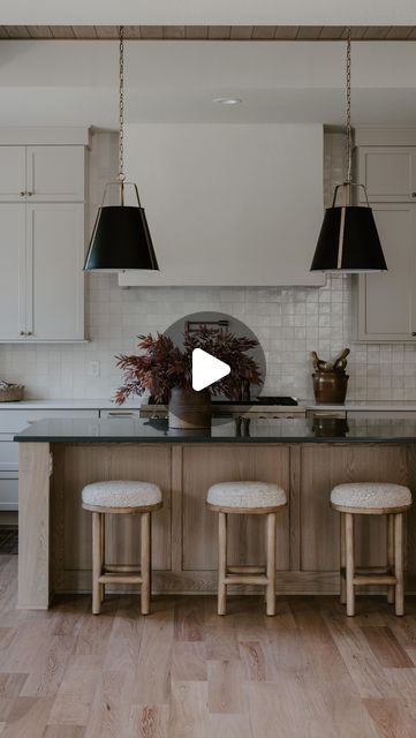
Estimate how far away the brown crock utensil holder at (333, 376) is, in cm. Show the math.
Edges: (343, 349), (343, 404)
Physical span ≈ 38.6 cm
Span in the image = 404 - 349 = 55 px
Focal length ≈ 860 px
Depth = focal length * physical span / span in the image = 860 * 38.6 / 55 = 603.6 cm
